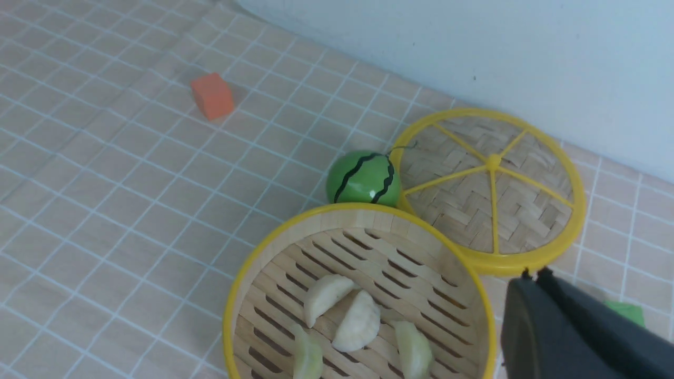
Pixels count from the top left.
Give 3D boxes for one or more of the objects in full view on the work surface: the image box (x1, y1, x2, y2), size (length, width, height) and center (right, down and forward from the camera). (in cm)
orange block: [191, 73, 234, 121]; [4.1, 4.0, 3.8]; [-15.6, -11.3, 60.5] cm

